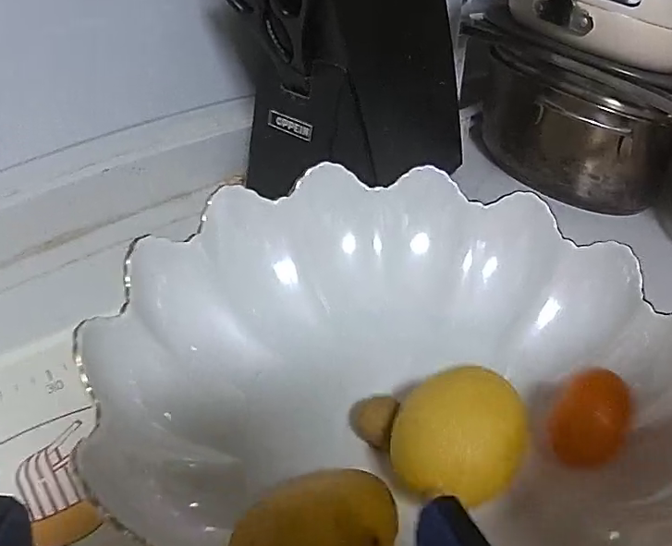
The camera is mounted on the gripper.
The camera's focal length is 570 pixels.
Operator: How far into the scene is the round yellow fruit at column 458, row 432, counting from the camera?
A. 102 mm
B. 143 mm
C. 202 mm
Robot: C
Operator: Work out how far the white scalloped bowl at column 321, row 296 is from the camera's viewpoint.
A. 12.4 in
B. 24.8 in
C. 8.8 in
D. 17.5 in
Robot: A
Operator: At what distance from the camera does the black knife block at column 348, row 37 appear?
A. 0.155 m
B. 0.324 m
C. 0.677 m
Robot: B
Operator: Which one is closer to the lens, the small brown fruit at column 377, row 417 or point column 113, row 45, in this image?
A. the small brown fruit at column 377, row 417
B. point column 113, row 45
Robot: A
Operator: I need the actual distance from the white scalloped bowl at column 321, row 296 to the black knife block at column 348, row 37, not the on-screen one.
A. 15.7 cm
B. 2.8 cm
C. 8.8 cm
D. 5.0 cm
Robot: A
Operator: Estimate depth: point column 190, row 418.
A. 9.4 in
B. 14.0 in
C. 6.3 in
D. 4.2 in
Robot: A
